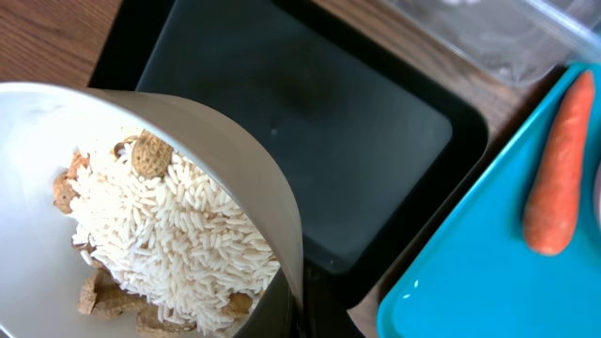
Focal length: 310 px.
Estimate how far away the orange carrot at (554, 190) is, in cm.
22.0
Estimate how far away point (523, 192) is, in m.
0.238
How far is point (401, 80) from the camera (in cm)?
23.4
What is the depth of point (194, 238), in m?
0.107
